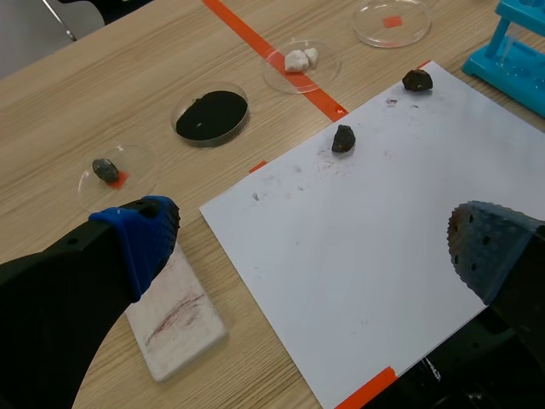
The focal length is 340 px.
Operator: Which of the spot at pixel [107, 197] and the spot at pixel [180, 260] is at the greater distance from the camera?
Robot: the spot at pixel [107, 197]
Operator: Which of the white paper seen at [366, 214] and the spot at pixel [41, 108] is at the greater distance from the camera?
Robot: the spot at pixel [41, 108]
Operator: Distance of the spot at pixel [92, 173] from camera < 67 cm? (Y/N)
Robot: Y
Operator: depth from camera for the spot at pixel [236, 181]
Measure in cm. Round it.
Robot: around 33 cm
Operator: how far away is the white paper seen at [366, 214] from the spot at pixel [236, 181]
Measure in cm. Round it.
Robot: around 13 cm
